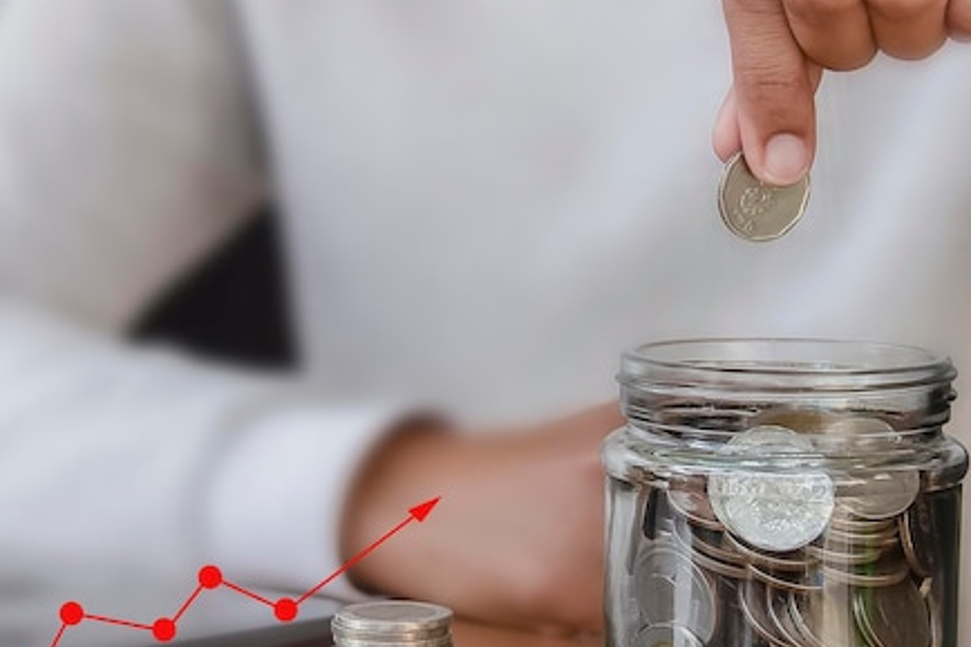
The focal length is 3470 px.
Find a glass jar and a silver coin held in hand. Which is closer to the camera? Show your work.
Glass jar: at (781, 583), depth ≈ 72.0 cm
Silver coin held in hand: at (759, 202), depth ≈ 80.9 cm
Depths: 72.0 < 80.9
Closer to the camera: glass jar
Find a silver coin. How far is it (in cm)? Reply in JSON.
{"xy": [772, 491], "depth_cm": 72.3}
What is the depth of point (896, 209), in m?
1.142
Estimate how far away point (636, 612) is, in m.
0.744
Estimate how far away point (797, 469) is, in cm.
72.7
